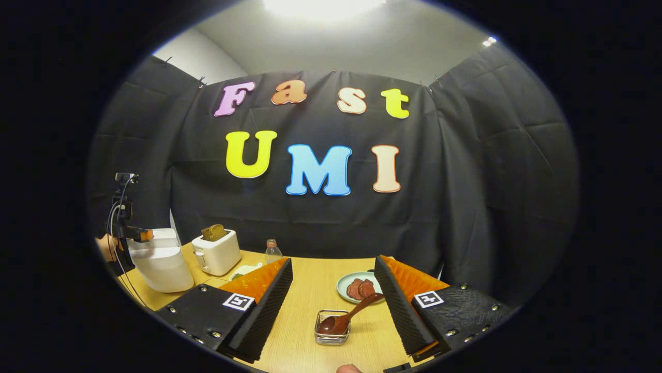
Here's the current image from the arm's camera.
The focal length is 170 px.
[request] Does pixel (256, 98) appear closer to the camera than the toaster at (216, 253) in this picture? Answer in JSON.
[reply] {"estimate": false}
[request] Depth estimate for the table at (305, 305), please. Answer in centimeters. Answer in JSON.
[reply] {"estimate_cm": 38.9}
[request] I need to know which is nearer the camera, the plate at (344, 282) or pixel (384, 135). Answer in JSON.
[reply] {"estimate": "plate at (344, 282)"}
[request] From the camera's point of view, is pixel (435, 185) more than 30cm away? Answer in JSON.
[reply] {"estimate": true}
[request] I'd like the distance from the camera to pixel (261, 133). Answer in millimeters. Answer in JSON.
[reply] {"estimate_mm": 854}
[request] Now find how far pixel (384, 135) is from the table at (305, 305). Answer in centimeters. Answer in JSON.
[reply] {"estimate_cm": 99.0}
